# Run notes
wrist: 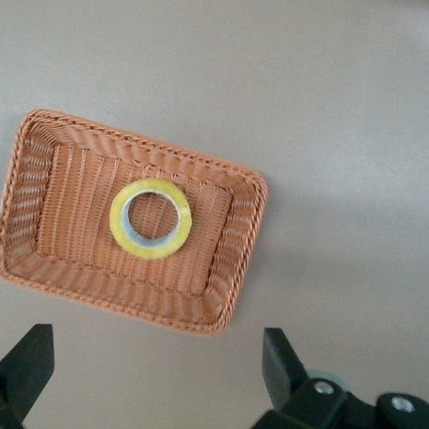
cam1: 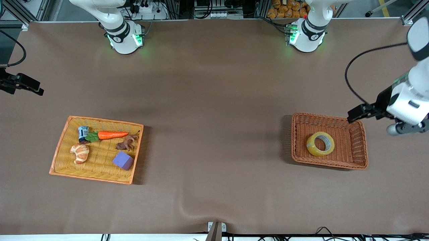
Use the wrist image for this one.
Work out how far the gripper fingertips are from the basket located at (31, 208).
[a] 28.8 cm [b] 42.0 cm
[b] 42.0 cm
